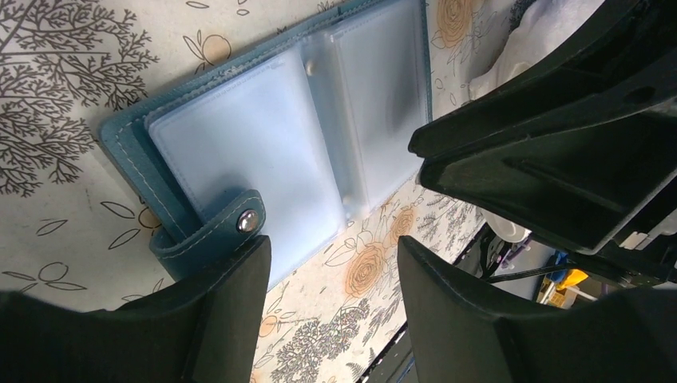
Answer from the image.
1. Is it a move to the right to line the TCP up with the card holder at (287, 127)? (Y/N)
N
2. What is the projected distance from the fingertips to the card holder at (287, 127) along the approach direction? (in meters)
0.027m
